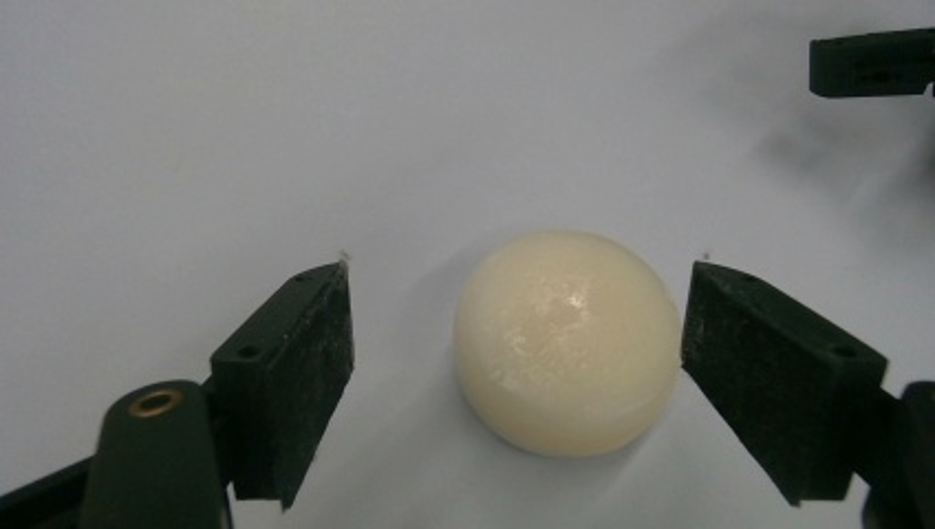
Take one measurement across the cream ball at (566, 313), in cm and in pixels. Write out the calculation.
Physical size ≈ 6.4 cm
Edge pixels: (566, 230), (566, 455)
Apparent size = 455 - 230 = 225 px
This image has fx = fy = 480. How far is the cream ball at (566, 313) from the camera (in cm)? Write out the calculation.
Depth = focal length * physical size / apparent size = 480 * 6.4 / 225 = 13.7 cm
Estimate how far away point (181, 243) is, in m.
0.18
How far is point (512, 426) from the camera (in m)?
0.12
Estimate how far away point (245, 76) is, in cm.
23.1
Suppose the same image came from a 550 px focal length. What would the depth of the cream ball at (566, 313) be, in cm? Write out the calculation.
Depth = focal length * physical size / apparent size = 550 * 6.4 / 225 = 15.6 cm
